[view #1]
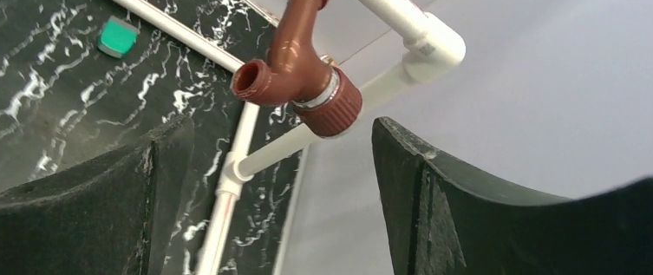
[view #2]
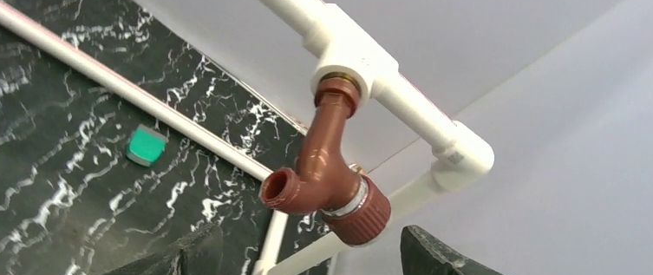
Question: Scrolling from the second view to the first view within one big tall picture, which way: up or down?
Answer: down

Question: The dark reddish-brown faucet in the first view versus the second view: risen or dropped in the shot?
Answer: risen

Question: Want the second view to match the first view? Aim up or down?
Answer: down

